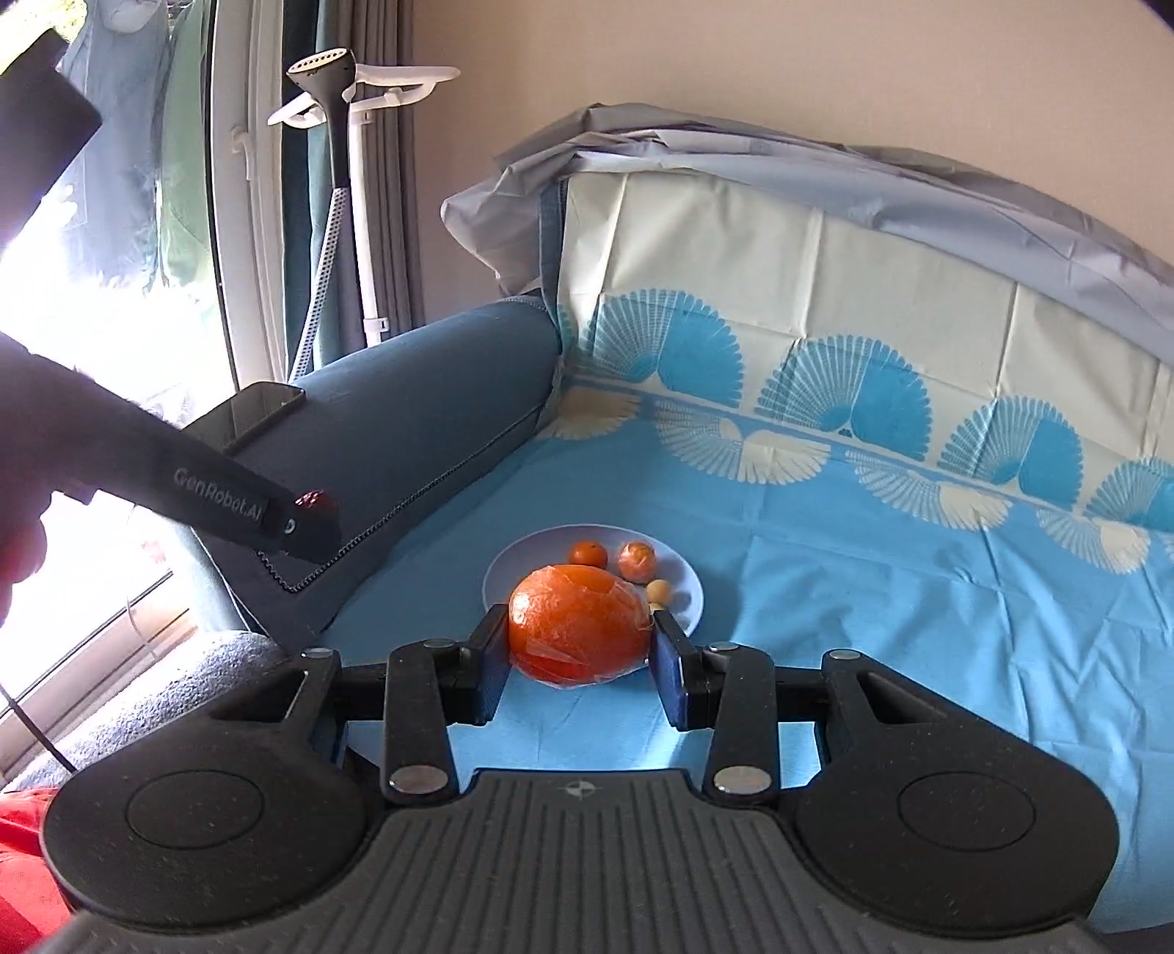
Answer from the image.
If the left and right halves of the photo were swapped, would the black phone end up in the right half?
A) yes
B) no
A) yes
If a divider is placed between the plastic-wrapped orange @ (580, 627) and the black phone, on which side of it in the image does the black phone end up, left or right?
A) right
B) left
B) left
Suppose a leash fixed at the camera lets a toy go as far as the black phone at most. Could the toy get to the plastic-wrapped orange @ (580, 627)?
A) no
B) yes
B) yes
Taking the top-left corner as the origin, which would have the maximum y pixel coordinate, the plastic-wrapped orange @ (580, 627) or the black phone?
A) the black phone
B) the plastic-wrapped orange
B) the plastic-wrapped orange
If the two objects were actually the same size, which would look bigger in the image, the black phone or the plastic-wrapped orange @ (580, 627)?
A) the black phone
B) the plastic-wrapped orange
B) the plastic-wrapped orange
